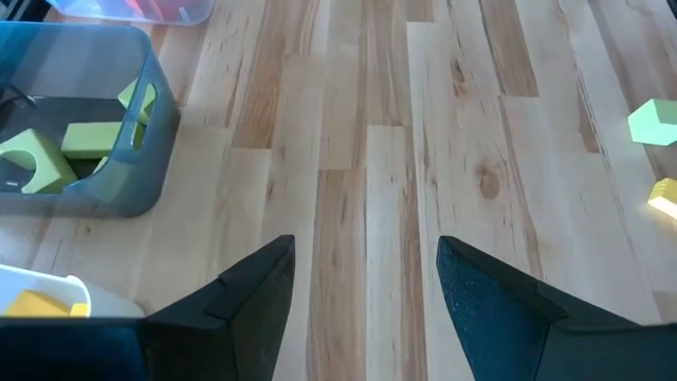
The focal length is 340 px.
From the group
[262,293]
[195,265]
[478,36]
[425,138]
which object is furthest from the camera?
[478,36]

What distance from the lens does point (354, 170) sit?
313mm

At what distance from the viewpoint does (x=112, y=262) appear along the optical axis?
0.904 feet

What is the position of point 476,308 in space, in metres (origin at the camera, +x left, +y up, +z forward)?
(-0.033, -0.028, 0.084)

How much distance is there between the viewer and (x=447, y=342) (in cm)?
25.6

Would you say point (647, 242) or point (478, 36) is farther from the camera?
point (478, 36)

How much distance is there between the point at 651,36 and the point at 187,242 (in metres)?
0.543

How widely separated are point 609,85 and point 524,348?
41.2cm

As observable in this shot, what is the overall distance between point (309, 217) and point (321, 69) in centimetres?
16.7

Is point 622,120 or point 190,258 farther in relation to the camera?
point 622,120

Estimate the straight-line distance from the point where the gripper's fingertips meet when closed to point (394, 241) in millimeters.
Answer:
181

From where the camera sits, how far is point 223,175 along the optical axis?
31.0 cm

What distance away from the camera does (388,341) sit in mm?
255

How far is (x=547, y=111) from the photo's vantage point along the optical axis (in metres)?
0.344

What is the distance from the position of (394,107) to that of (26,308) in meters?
0.340

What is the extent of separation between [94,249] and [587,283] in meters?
0.403

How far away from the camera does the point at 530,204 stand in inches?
11.87

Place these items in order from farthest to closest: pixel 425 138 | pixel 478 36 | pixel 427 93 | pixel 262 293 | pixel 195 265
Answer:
pixel 478 36 → pixel 427 93 → pixel 425 138 → pixel 195 265 → pixel 262 293

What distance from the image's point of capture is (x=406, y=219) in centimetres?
29.5

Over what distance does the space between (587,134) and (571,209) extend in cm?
8.7

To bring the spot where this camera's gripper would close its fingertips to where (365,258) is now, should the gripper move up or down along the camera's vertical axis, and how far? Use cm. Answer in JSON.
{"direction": "down", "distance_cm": 3.4}

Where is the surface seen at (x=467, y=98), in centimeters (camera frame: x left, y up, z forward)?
(-12.9, 9.7, 34.9)

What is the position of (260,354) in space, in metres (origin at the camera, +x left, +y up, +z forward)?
(0.017, -0.034, 0.073)

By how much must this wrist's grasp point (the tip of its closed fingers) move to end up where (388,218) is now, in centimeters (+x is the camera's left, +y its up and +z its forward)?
(-3.1, -0.2, 18.5)

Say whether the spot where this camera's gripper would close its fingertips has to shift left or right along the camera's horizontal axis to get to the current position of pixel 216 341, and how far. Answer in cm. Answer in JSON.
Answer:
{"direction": "left", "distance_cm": 2.9}

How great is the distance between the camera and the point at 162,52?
0.369 meters

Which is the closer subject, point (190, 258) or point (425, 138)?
point (190, 258)
